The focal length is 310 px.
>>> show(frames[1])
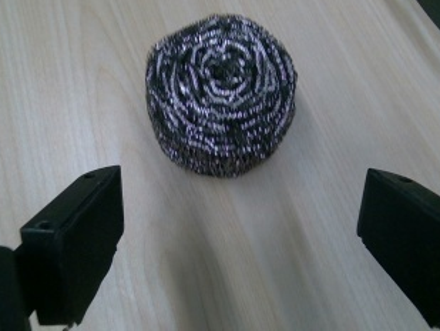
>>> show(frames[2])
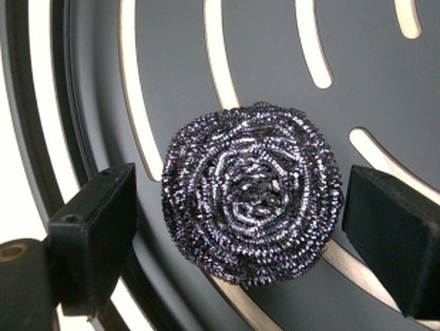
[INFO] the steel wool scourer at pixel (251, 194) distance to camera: 9 cm.
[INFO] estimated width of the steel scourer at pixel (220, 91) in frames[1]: 5 cm.
